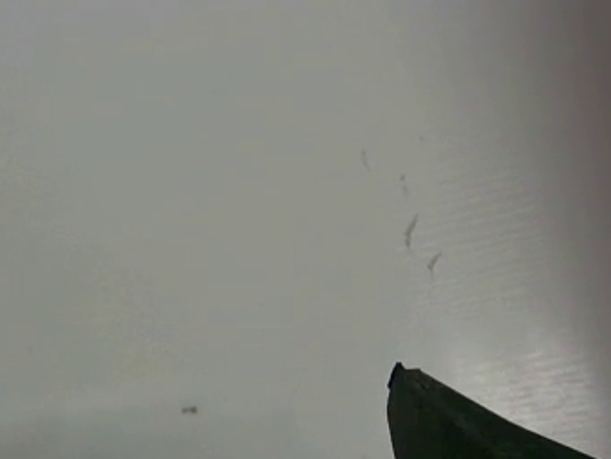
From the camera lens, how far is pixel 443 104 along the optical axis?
0.338 metres

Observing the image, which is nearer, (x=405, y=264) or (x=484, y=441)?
(x=484, y=441)

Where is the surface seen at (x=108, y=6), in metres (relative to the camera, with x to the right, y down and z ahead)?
(-0.101, -0.113, 0.358)

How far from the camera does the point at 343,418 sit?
11.68 inches

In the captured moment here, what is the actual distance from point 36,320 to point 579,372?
9.36 inches

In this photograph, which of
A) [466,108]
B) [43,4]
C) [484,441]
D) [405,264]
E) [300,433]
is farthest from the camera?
[43,4]

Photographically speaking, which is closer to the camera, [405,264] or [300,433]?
[300,433]

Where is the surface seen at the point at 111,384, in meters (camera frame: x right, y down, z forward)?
(-0.087, 0.069, 0.302)

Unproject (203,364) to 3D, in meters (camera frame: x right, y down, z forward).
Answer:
(-0.045, 0.060, 0.304)

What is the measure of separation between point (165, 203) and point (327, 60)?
0.337 feet

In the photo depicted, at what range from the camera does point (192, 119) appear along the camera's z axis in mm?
338

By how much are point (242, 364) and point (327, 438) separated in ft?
0.157

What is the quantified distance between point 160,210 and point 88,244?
0.037 m

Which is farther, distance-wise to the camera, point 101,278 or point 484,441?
point 101,278

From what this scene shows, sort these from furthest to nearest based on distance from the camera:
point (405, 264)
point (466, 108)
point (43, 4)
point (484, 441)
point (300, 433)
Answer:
point (43, 4)
point (466, 108)
point (405, 264)
point (300, 433)
point (484, 441)

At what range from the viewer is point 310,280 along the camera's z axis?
0.315 metres

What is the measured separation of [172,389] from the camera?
301 millimetres

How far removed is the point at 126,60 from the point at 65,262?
0.106 m

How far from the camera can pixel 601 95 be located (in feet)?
1.106

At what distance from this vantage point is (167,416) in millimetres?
298

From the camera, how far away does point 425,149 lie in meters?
0.332

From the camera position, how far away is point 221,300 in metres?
0.313

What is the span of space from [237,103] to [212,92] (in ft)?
0.045
